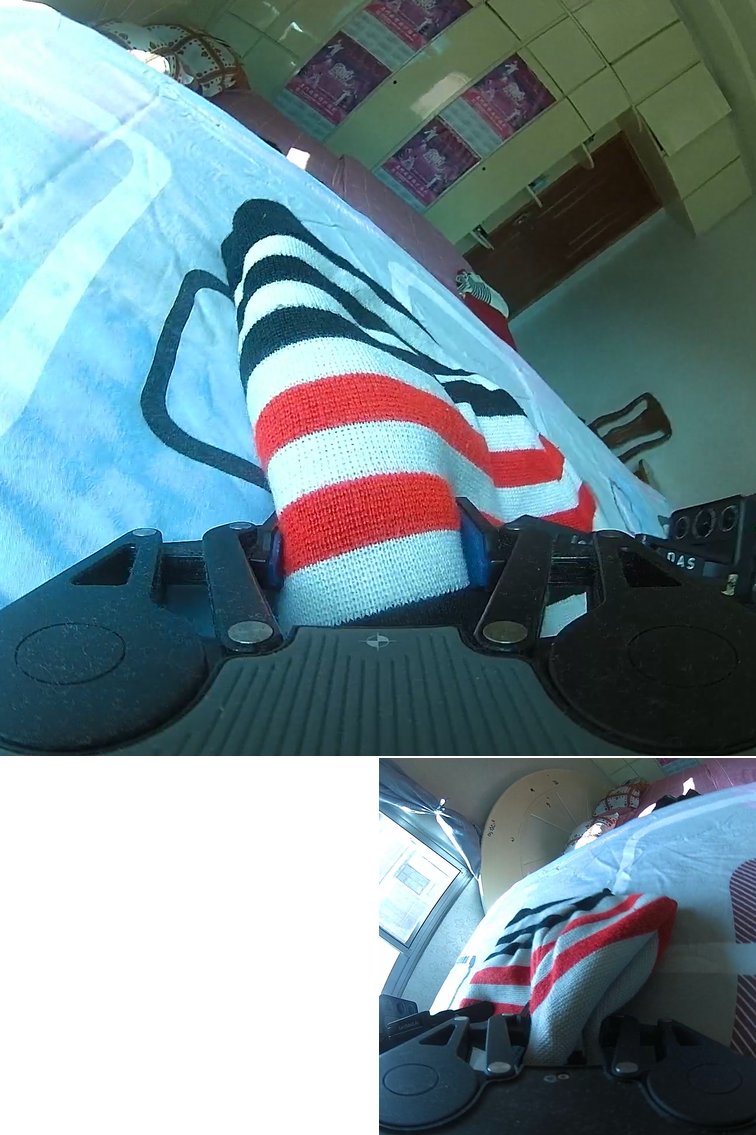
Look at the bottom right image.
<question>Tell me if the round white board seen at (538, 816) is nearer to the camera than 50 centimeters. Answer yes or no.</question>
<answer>no</answer>
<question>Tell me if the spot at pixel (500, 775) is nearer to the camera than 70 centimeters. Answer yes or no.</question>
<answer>no</answer>
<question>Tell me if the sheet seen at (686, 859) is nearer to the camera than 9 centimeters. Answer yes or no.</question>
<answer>no</answer>
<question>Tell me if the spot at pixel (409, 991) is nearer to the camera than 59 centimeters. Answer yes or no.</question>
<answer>no</answer>
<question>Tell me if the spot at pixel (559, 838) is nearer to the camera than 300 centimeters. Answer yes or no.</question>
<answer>yes</answer>
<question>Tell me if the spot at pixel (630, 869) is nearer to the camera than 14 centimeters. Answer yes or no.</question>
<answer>no</answer>
